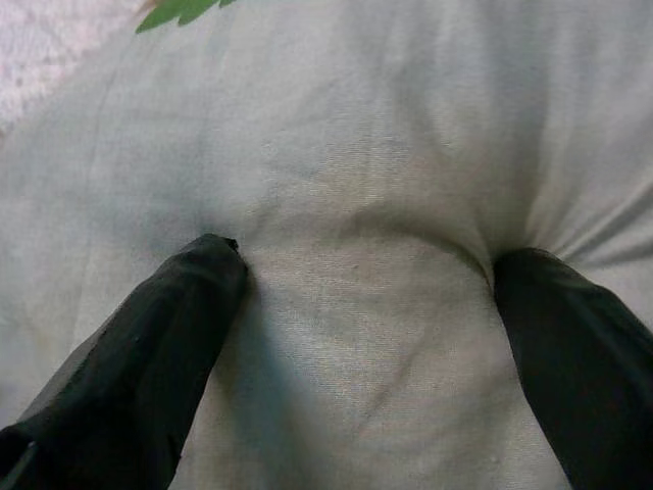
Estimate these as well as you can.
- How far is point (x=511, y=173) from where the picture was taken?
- 9.3 centimetres
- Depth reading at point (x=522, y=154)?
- 9.3 centimetres
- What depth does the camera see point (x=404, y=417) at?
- 8.9 centimetres
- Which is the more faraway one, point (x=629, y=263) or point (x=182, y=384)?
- point (x=629, y=263)
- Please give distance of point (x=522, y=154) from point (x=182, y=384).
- 8.4 centimetres
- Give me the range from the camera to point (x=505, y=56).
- 9.1 centimetres
